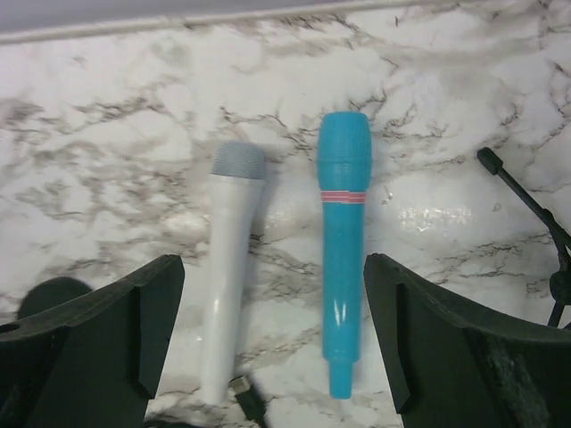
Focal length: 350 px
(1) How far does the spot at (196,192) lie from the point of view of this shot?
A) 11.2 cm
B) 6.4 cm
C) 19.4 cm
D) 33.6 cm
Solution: D) 33.6 cm
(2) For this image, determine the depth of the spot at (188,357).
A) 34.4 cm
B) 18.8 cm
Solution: A) 34.4 cm
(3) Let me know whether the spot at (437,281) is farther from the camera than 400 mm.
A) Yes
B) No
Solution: B) No
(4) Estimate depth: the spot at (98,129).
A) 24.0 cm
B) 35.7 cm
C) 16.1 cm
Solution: B) 35.7 cm
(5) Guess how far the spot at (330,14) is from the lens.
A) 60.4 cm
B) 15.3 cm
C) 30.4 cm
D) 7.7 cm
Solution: C) 30.4 cm
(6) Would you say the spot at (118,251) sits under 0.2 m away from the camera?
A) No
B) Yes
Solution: A) No
